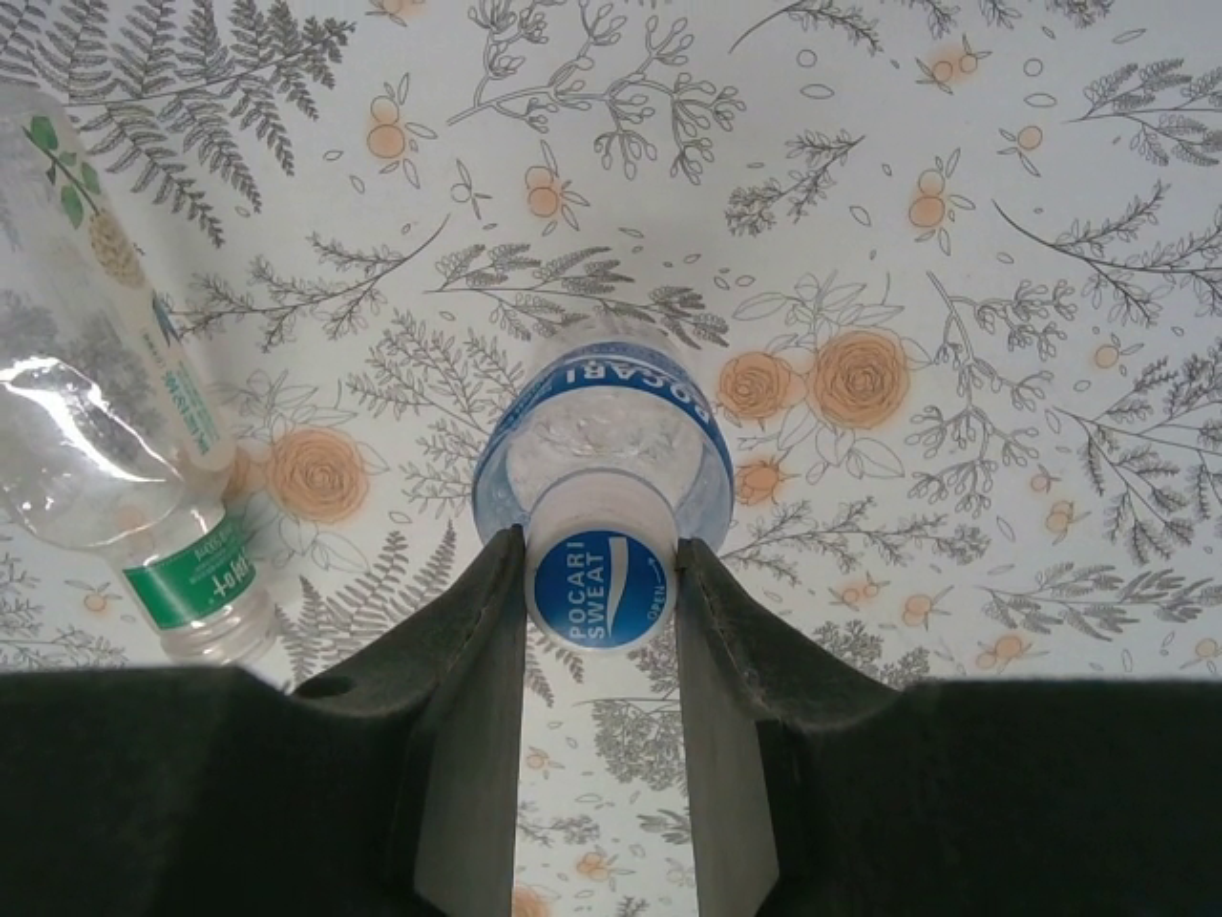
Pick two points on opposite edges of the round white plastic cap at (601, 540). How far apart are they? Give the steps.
Physical size ≈ 3.4 cm
Endpoints: (601, 470), (601, 650)
Size in pixels = 650 - 470 = 180 px
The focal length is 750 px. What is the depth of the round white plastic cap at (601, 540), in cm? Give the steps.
Depth = focal length · physical size / size in pixels = 750 · 3.4 / 180 = 14.2 cm
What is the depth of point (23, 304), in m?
0.221
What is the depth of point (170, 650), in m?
0.277
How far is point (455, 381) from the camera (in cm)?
28.7
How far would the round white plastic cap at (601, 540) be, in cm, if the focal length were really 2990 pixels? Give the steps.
Depth = focal length · physical size / size in pixels = 2990 · 3.4 / 180 = 56.5 cm
